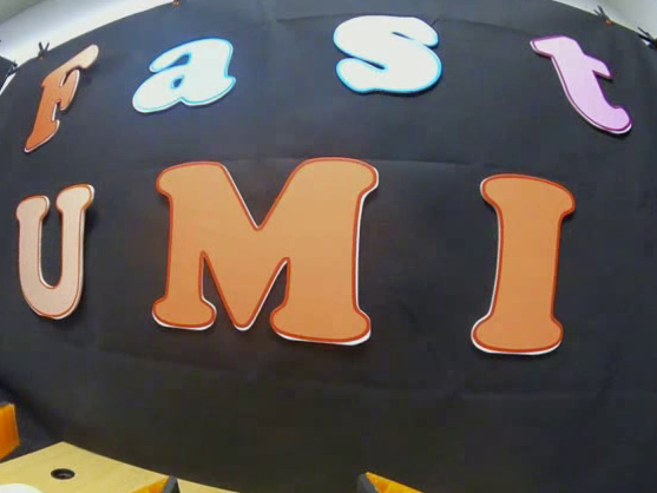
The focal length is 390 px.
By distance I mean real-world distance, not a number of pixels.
How far do you reckon point (530, 409) is from point (514, 348)? Reply in plain English.
Answer:
Estimated: 11.9 cm.
Which object lies further away from the lens, point (530, 409) or point (197, 412)? Reply in plain English.
Answer:
My answer is point (197, 412).
Tell me the distance from the camera to point (514, 348). Reply in plain English.
Answer:
It's roughly 48.2 cm from the lens.
What distance separates point (332, 374) from the camera? Reply in plain English.
Answer:
Its depth is about 51.6 cm.
Find the distance between point (83, 56) and point (437, 327). Reply in plain English.
Answer:
That's roughly 110.6 cm.
From where this photo was taken, how far away is point (389, 84)? Reply in plain English.
Answer:
Point (389, 84) sits about 56.0 cm away.
